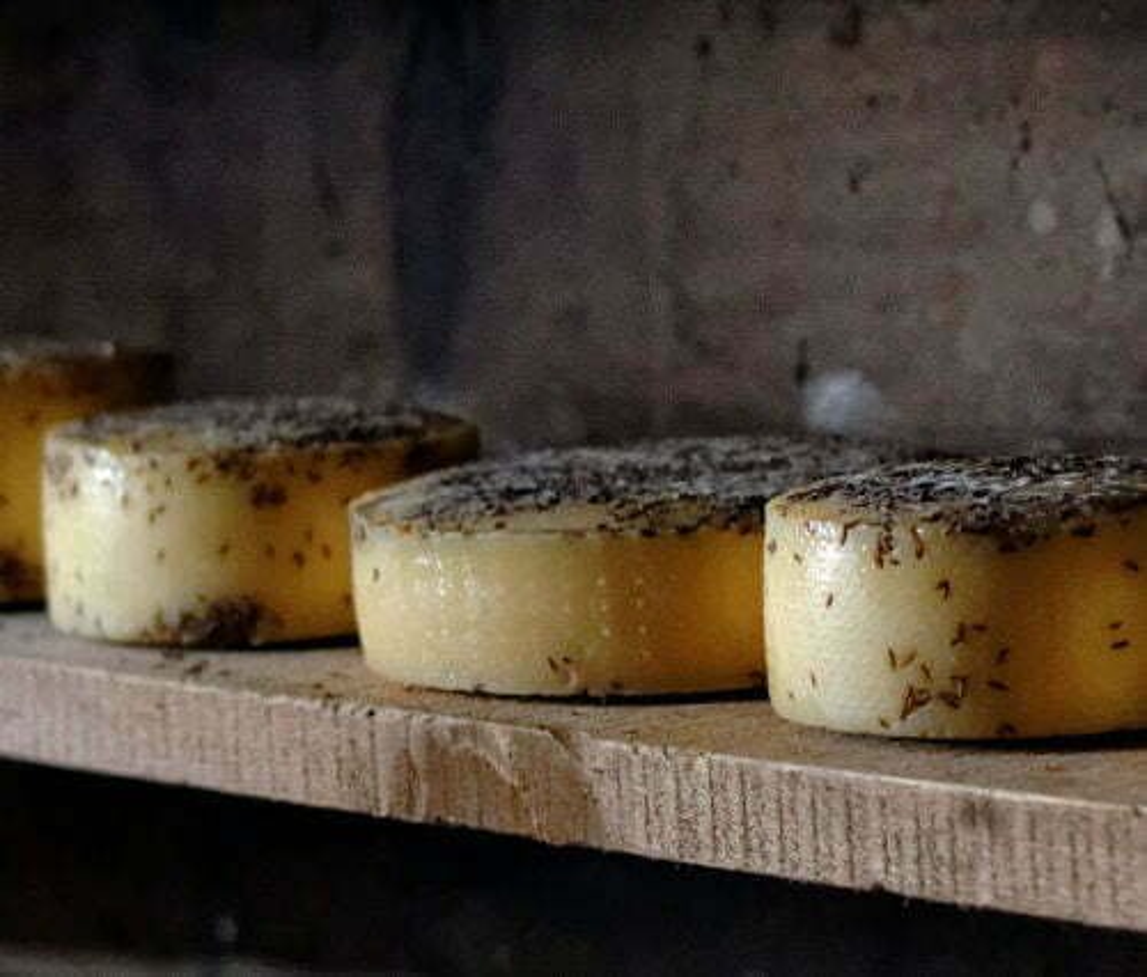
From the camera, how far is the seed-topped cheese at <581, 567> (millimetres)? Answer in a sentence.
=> In camera coordinates, the seed-topped cheese at <581, 567> has a depth of 1308 millimetres.
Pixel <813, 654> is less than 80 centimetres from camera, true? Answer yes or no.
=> No.
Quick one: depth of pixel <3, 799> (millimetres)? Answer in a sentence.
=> The distance between the lens and pixel <3, 799> is 1806 millimetres.
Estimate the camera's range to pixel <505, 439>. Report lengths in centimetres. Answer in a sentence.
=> Pixel <505, 439> sits 166 centimetres from the camera.
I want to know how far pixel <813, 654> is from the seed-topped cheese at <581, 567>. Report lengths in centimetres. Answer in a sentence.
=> From pixel <813, 654> to the seed-topped cheese at <581, 567> it is 10 centimetres.
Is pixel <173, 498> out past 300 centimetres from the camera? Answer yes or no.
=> No.
